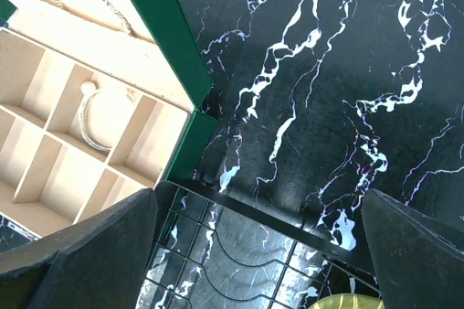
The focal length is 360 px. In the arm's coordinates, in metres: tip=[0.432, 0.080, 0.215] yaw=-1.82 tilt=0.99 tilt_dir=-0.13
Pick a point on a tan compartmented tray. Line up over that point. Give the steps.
Tan compartmented tray: pixel (32, 168)
Where the gripper would land: (297, 192)
Error right in the image ~ -0.272 m
Error up in the image ~ 0.027 m
Image right, in the arm's axes = (cos(yaw), sin(yaw)) = (cos(-1.82), sin(-1.82)) = (-0.247, -0.969)
Image up, in the arm's axes = (-sin(yaw), cos(yaw)) = (0.969, -0.247)
Move = error right * image right + error up * image up = -0.272 * (-0.247, -0.969) + 0.027 * (0.969, -0.247) = (0.093, 0.257) m
Goal = tip + move = (0.432, 0.080) + (0.093, 0.257) = (0.525, 0.337) m
Distance to move = sqrt(0.093**2 + 0.257**2) = 0.273 m
Lined up already (within 0.02 m)? 0.273 >= 0.02, so no
